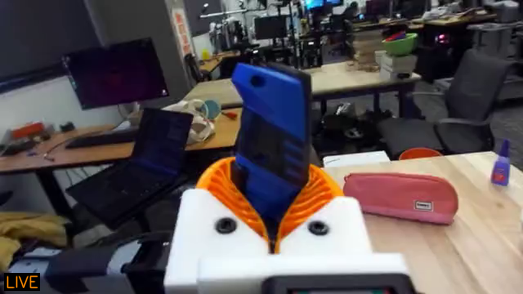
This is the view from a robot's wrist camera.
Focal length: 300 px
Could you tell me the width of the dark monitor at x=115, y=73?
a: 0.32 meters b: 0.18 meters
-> a
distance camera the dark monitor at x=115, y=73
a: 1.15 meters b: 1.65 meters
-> b
